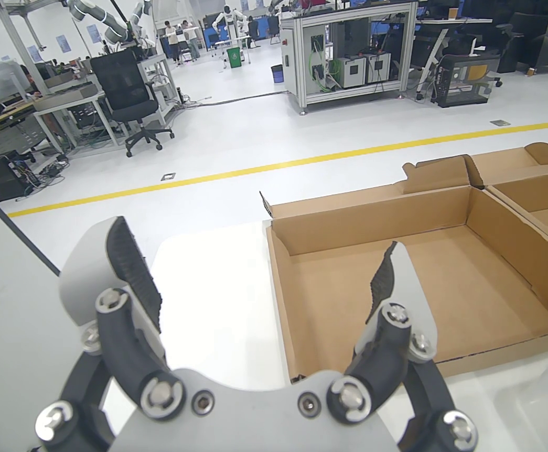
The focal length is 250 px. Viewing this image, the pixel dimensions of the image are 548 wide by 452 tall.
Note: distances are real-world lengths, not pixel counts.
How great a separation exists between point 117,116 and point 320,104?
92.16 inches

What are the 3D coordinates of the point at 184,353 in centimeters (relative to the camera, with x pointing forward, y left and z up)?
(30.6, 11.4, -16.3)

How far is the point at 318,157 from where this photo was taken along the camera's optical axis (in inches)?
84.11

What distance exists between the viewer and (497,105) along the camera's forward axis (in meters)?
2.50

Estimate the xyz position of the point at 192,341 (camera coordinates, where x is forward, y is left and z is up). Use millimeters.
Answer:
(319, 107, -152)

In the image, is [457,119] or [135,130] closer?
[457,119]

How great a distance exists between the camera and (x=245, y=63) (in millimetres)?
5539

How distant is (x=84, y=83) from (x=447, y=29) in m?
4.19

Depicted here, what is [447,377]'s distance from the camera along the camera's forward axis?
0.820 ft

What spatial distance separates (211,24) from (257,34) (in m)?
1.12

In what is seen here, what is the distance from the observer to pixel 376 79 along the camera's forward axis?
9.369 feet

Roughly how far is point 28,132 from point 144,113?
5.668 ft

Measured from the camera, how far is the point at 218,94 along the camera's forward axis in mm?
4094

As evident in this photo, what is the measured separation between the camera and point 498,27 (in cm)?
249.1

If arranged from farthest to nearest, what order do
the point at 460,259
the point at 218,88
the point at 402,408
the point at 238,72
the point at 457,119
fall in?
the point at 238,72
the point at 218,88
the point at 457,119
the point at 460,259
the point at 402,408

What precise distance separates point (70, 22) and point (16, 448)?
17.046 ft

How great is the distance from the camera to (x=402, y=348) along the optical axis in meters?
0.07

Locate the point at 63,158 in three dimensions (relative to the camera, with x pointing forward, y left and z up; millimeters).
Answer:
(3097, 2836, 922)

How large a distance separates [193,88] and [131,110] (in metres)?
2.35

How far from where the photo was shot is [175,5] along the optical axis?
5.23m

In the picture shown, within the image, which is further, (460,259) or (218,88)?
(218,88)

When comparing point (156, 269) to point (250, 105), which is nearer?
point (156, 269)

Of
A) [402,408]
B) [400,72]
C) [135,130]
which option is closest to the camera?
[402,408]
